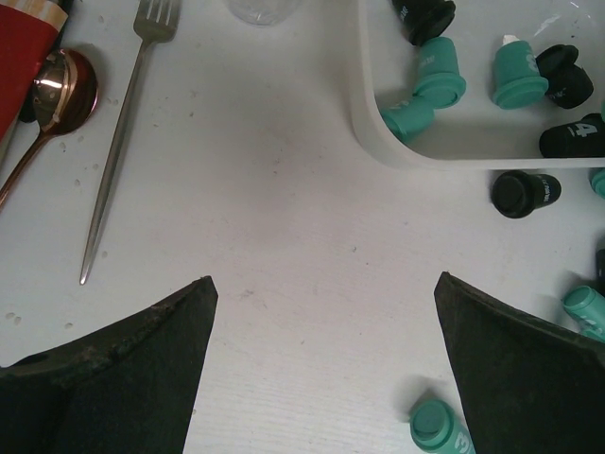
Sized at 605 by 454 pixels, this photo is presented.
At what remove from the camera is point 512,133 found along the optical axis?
0.981 ft

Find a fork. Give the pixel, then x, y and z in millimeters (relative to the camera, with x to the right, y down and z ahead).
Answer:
(118, 142), at (-123, -57, 244)

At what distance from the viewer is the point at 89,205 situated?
0.243 metres

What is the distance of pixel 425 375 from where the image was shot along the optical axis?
284 millimetres

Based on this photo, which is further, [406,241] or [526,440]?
[406,241]

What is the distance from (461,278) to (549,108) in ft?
0.532

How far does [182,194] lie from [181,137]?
0.039m

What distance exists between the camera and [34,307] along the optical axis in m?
0.236

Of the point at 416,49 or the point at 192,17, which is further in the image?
the point at 416,49

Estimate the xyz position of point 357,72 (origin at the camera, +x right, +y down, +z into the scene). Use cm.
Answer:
(3.4, -9.6, 22.7)

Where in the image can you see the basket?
(378, 142)

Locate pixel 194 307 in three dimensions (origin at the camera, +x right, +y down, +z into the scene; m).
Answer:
(-0.037, 0.027, 0.125)

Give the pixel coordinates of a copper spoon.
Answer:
(57, 90)

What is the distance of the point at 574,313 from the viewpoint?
0.293 m

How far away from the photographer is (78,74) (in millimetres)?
221

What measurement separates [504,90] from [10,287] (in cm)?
36.8

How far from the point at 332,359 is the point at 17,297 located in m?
0.214

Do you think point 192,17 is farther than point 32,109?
Yes

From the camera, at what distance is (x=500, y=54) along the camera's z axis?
0.281 meters

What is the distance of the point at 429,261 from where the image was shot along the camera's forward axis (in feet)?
0.938
